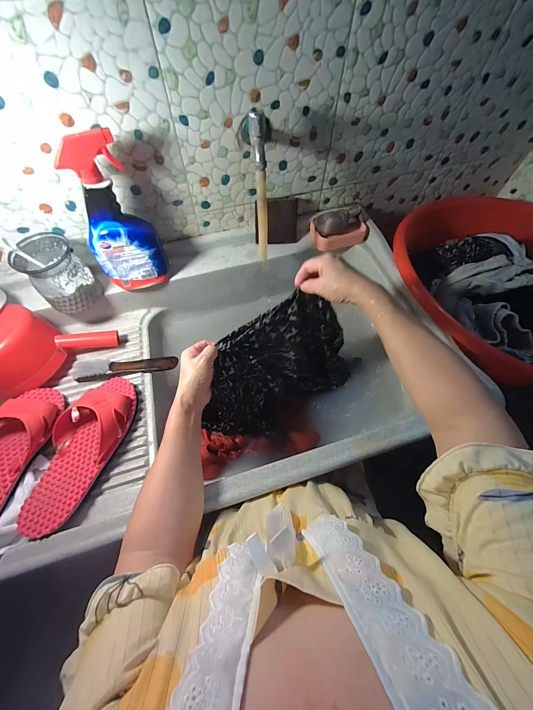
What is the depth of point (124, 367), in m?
0.551
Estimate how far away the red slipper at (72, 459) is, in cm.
45.9
